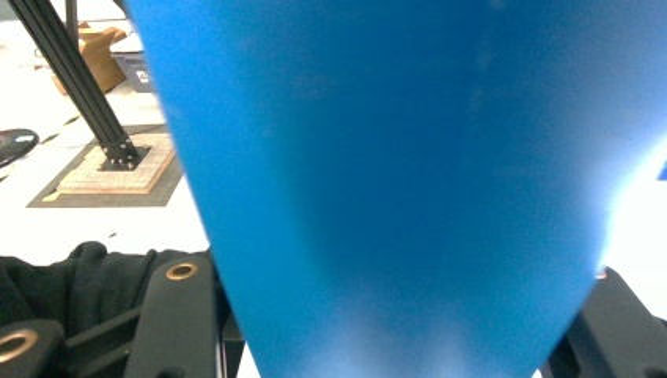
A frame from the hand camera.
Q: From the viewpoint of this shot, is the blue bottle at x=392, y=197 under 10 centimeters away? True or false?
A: True.
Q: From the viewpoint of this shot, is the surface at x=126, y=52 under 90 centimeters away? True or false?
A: False.
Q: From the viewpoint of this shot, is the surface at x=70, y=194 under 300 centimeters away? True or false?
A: True.
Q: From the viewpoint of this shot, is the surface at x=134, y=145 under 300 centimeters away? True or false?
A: True.
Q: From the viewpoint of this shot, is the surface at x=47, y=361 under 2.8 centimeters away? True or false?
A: False.
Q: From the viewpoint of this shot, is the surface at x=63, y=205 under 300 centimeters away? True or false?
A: True.
